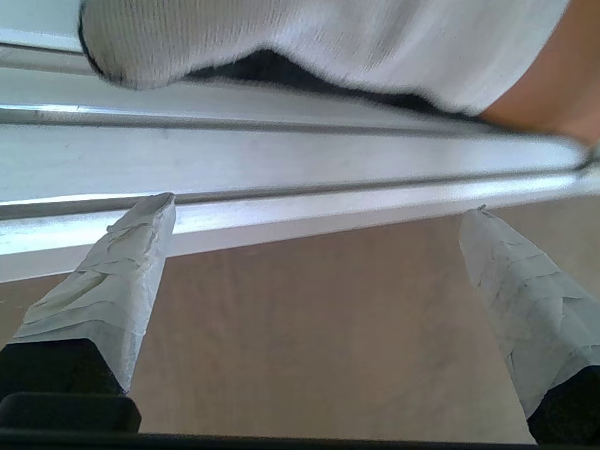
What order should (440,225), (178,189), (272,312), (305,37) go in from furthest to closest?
(440,225) → (272,312) → (178,189) → (305,37)

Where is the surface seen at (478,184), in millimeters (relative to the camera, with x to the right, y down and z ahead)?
(183, -42, 427)

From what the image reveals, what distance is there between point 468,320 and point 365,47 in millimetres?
466

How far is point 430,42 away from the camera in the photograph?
196 millimetres

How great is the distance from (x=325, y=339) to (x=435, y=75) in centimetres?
26.5

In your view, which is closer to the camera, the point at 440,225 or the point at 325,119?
the point at 325,119

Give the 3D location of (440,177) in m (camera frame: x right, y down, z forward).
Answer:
(0.130, -0.044, 0.384)

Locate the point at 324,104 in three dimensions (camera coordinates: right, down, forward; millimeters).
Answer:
(17, -85, 288)

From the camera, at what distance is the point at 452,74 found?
218 millimetres

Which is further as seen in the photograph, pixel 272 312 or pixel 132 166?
pixel 272 312

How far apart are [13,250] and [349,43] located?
180mm

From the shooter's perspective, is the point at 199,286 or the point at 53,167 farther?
the point at 199,286

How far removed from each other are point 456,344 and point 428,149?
0.294 metres

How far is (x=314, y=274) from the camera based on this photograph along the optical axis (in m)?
0.381

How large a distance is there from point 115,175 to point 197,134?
0.052m

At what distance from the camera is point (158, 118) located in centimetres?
21.8

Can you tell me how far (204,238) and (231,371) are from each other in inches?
5.59

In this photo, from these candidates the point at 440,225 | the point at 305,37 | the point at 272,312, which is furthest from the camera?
the point at 440,225

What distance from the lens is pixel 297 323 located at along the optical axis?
373mm

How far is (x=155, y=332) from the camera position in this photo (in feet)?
0.957

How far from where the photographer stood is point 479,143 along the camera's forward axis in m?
0.421

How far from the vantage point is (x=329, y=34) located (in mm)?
168

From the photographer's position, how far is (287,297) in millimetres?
364
